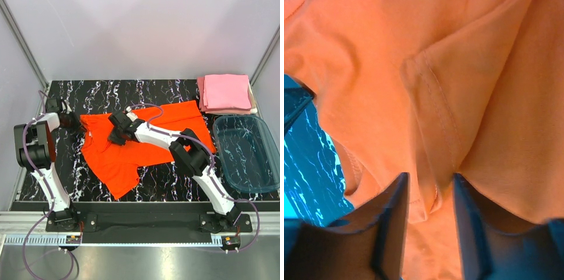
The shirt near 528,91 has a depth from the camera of 4.3 inches.
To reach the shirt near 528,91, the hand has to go right.
